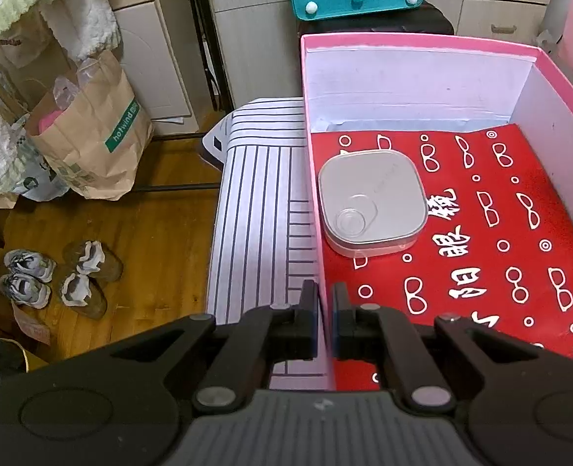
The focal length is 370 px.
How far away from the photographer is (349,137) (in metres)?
0.296

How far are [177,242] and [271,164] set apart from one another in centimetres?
84.9

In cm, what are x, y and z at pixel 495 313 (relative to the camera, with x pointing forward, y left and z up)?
(21.5, -13.8, -5.7)

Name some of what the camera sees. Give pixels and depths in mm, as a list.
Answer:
- flat grey square container (373, 201): 246 mm

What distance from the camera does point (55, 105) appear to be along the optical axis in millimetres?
812

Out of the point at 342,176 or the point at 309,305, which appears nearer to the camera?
the point at 309,305

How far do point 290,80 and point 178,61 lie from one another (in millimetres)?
375

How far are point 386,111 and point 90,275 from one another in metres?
1.015

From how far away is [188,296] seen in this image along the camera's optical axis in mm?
995

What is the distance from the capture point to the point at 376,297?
0.238m

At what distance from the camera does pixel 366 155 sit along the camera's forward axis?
26.5cm

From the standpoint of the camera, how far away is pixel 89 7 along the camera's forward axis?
0.747 metres

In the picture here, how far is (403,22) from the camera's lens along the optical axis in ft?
2.268

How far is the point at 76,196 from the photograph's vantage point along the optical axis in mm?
1229

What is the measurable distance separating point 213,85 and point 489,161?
1.208 m

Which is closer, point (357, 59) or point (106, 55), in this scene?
point (357, 59)

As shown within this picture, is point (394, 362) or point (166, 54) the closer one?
point (394, 362)

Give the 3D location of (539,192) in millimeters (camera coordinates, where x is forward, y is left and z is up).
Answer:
(248, -206, 29)
